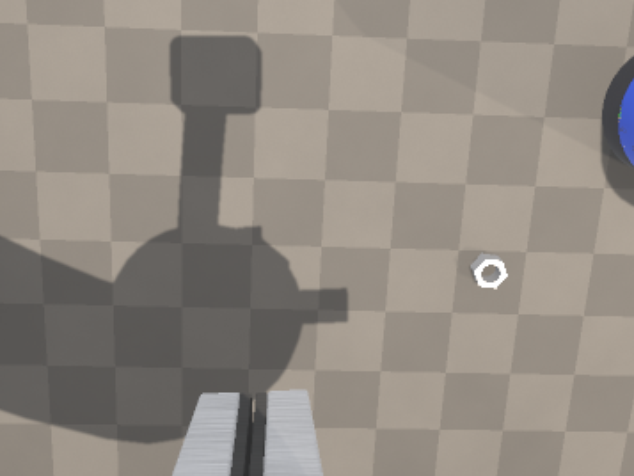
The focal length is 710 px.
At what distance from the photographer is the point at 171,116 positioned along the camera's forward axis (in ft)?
0.940

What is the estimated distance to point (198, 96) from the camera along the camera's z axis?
284 mm

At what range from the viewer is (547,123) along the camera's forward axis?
11.70 inches

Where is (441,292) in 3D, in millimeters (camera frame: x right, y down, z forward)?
(55, 24, 322)

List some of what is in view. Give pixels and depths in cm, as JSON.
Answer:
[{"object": "nut", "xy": [494, 276], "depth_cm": 31.8}]

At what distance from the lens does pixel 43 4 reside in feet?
0.878

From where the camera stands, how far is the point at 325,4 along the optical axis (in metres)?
0.274

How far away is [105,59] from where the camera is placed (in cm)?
27.7

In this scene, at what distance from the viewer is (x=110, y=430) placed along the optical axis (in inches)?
13.28

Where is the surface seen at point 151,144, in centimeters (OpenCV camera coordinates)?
(-6.9, -3.9, 29.0)

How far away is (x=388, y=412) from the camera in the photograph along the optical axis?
34.2 cm
